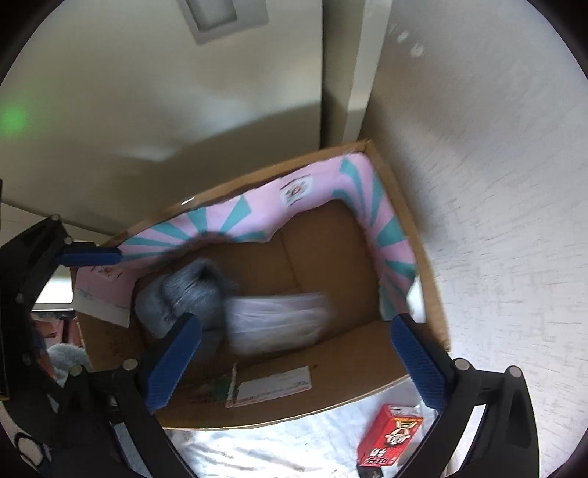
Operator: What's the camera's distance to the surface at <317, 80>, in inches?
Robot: ~5.6 in.
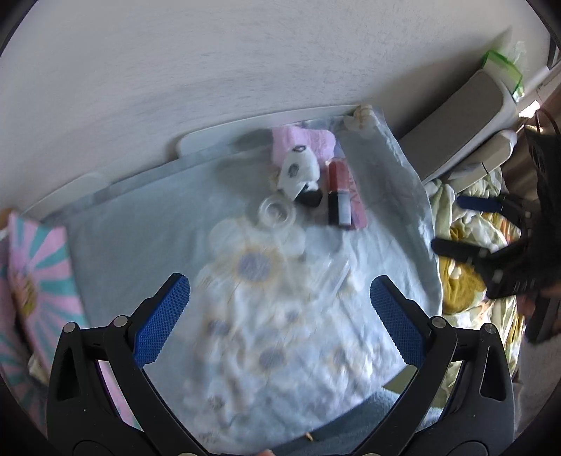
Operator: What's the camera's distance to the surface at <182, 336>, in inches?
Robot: ~7.4 in.
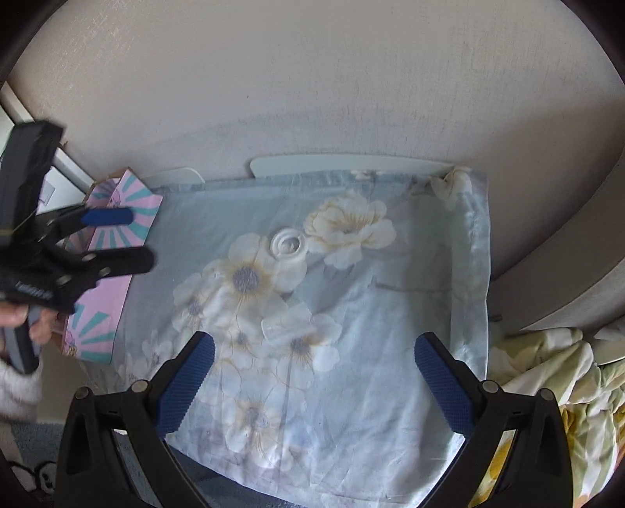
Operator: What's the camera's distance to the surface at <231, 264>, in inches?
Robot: ~11.2 in.
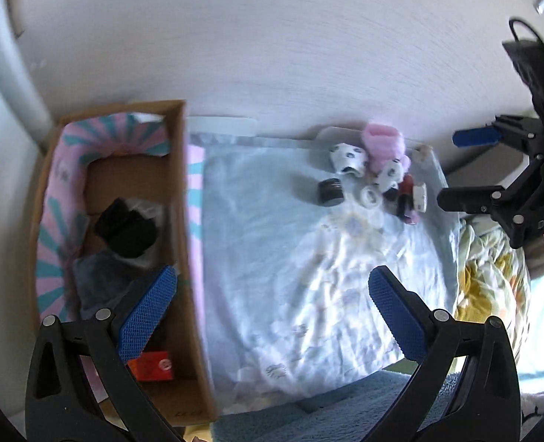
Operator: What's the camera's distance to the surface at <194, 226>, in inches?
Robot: ~10.8 in.
